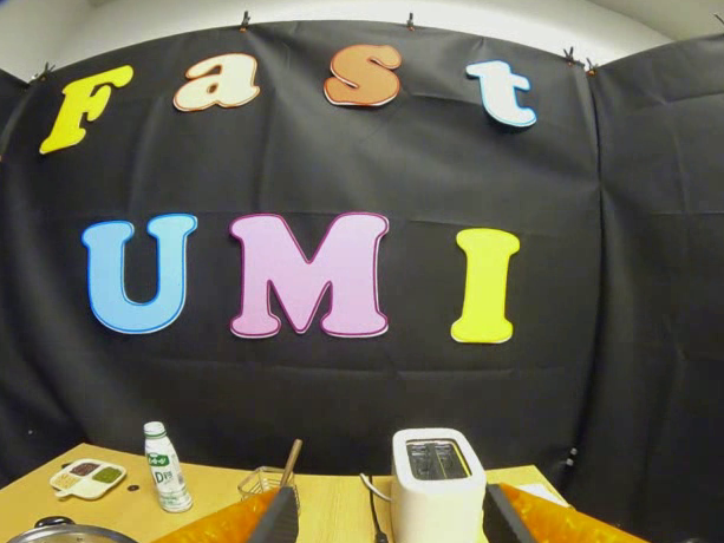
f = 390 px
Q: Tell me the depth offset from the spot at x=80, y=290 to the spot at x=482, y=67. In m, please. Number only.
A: 0.192
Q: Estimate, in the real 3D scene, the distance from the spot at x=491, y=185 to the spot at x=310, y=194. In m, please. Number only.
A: 0.474
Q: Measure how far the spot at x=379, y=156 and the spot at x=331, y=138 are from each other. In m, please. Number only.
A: 0.136
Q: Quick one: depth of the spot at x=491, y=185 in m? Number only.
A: 0.953
